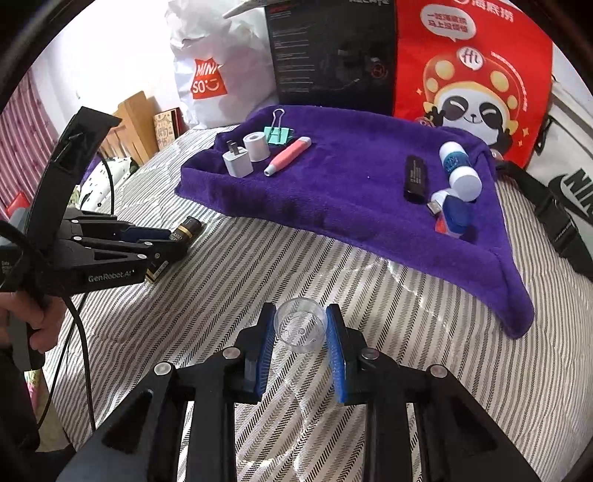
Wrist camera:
In this image, the depth of point x=283, y=356 is roughly 13.5 centimetres.
In this image, the depth of point x=389, y=361 is roughly 7.0 centimetres.
In this image, the depth of point x=431, y=370 is roughly 6.2 centimetres.
In this image, the depth of point x=356, y=268 is roughly 16.8 centimetres.
